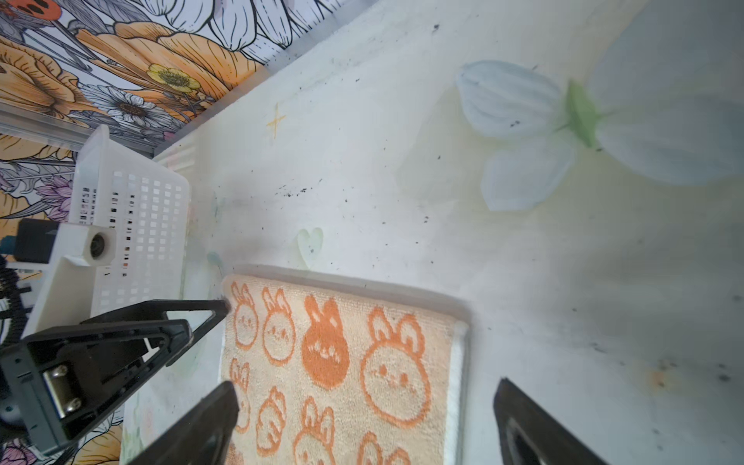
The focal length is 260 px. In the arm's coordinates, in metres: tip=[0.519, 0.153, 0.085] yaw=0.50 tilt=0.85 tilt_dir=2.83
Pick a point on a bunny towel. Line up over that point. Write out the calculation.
Bunny towel: at (342, 369)
Going straight down, the gripper lands at: (434, 353)
Offset right in the picture ≈ -0.072 m
Offset up in the picture ≈ -0.022 m
Picture right, in the arm's axes = (cos(yaw), sin(yaw)) = (cos(0.50), sin(0.50)) = (0.878, 0.479)
Picture up, in the arm's axes = (-sin(yaw), cos(yaw)) = (-0.479, 0.878)
Move = offset right × picture right + offset up × picture up = -0.072 × (0.878, 0.479) + (-0.022) × (-0.479, 0.878) = (-0.053, -0.054) m
New position = tip + move = (0.519, 0.153) + (-0.053, -0.054) = (0.466, 0.099) m
Length of the move = √((-0.053)² + (-0.054)²) = 0.076 m
Lined up already (within 0.02 m)? 0.076 ≥ 0.02, so no
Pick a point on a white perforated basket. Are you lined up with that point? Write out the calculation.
White perforated basket: at (130, 196)
Going straight down, the gripper lands at: (434, 353)
Offset right in the picture ≈ -0.359 m
Offset up in the picture ≈ 0.135 m
Picture right, in the arm's axes = (cos(yaw), sin(yaw)) = (cos(0.50), sin(0.50)) = (0.878, 0.479)
Picture up, in the arm's axes = (-sin(yaw), cos(yaw)) = (-0.479, 0.878)
Move = offset right × picture right + offset up × picture up = -0.359 × (0.878, 0.479) + 0.135 × (-0.479, 0.878) = (-0.380, -0.053) m
New position = tip + move = (0.519, 0.153) + (-0.380, -0.053) = (0.139, 0.100) m
Length of the move = √((-0.380)² + (-0.053)²) = 0.384 m
Lined up (within 0.02 m)? 0.384 ≥ 0.02, so no
